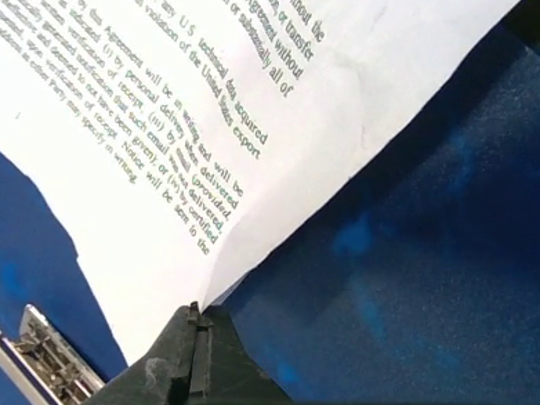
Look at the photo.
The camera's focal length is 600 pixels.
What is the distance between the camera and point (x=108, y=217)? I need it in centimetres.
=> approx. 19.6 cm
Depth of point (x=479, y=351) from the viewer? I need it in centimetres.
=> approx. 14.8 cm
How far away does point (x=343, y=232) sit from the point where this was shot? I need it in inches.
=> approx. 6.2 in
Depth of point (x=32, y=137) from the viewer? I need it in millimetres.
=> approx. 203 mm
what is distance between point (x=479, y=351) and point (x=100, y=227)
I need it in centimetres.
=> approx. 12.4 cm
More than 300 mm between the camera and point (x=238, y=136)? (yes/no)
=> no
